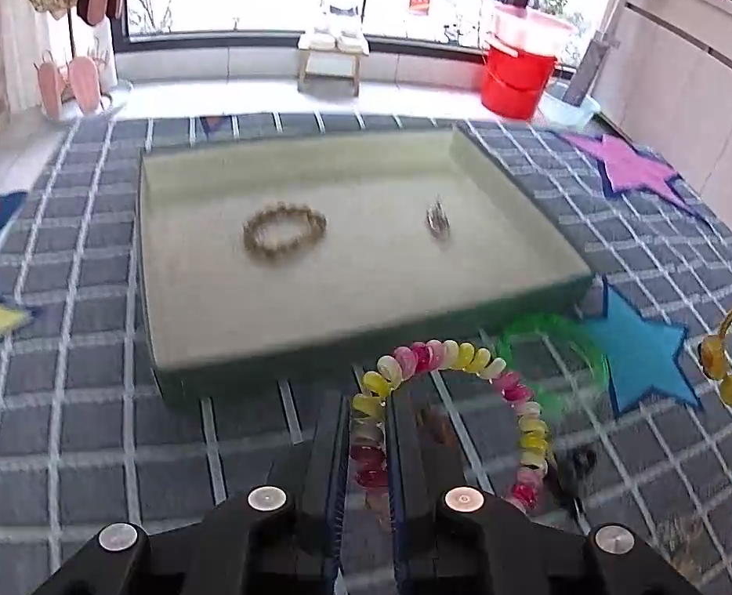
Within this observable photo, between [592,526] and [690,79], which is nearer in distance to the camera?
[592,526]

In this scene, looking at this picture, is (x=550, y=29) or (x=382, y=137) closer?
(x=382, y=137)

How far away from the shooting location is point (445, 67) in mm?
2006

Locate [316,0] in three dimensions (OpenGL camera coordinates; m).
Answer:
(-0.215, 1.267, -1.782)

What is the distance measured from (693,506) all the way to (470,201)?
0.30 meters

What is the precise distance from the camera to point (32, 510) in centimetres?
18.0

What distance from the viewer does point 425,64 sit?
1.99 metres

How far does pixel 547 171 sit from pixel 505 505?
46.6 centimetres

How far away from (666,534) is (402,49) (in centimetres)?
210.0

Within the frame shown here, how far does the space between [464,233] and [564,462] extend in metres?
0.20

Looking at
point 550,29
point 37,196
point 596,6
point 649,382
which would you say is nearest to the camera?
point 649,382

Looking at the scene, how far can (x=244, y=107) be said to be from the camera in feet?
5.51

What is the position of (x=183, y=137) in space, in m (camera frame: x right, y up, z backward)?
(-0.176, 0.152, -0.424)

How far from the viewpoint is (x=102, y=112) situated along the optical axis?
1.51m

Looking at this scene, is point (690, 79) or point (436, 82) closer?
point (690, 79)

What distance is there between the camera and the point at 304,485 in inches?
3.43

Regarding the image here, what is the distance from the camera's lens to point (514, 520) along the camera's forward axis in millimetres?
74

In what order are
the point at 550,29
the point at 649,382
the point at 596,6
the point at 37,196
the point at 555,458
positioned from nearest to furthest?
the point at 555,458 → the point at 649,382 → the point at 37,196 → the point at 550,29 → the point at 596,6

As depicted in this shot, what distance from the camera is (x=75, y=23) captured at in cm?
133.6

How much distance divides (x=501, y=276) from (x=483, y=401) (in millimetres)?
111

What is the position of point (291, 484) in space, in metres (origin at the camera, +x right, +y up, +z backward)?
(-0.014, -0.036, -0.088)

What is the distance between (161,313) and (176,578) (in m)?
0.22

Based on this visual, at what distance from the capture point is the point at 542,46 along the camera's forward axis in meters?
1.70
